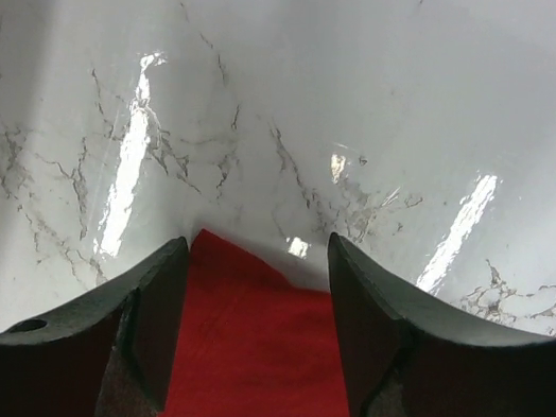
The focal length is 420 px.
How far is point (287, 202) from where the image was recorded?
148 millimetres

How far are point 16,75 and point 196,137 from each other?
0.058 m

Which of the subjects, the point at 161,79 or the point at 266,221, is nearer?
the point at 161,79

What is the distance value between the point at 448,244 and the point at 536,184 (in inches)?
1.48

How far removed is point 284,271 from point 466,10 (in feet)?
0.349

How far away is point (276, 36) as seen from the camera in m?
0.125

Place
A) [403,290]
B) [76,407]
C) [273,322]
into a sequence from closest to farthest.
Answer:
[76,407] < [403,290] < [273,322]

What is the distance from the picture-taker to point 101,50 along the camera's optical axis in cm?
12.2

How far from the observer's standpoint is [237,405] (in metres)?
0.185

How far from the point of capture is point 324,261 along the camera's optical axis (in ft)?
0.524

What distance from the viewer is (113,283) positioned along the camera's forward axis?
0.099 meters

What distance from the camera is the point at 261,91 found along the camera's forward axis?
13.1 centimetres

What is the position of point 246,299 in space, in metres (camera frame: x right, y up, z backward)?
(-0.012, -0.036, -0.163)

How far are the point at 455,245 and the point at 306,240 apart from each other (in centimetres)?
5.8

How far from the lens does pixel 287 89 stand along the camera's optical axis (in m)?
0.132

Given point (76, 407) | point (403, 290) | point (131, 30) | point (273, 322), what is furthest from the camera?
point (273, 322)

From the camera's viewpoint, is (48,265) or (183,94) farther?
(48,265)

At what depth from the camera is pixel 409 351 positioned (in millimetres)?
72

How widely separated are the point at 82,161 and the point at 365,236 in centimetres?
10.3

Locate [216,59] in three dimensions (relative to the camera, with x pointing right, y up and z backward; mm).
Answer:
(-19, 46, -126)

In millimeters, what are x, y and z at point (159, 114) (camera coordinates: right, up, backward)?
(-38, 30, -131)

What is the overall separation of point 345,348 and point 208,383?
0.082 metres

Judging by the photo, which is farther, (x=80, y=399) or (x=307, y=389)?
(x=307, y=389)
